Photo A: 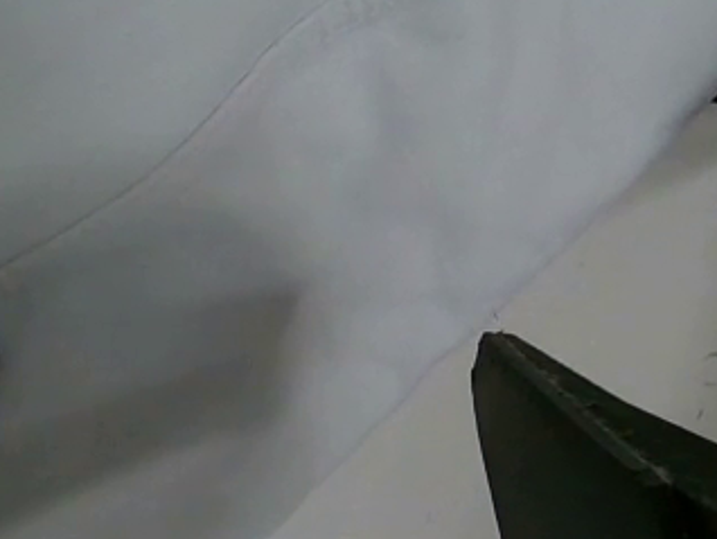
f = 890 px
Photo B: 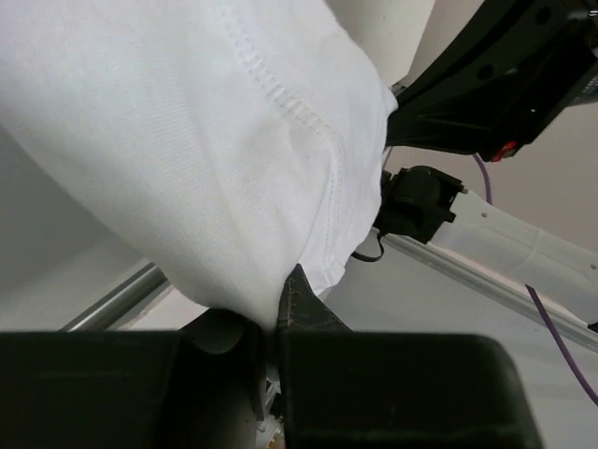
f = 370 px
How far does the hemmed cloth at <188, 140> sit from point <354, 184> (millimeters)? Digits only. 114
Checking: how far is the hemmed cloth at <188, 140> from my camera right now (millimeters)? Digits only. 105
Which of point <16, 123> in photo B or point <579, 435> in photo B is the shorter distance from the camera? point <16, 123> in photo B
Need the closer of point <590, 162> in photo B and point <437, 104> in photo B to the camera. point <437, 104> in photo B
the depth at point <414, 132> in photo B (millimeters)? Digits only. 244
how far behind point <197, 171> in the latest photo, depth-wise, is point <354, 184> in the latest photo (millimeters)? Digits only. 96
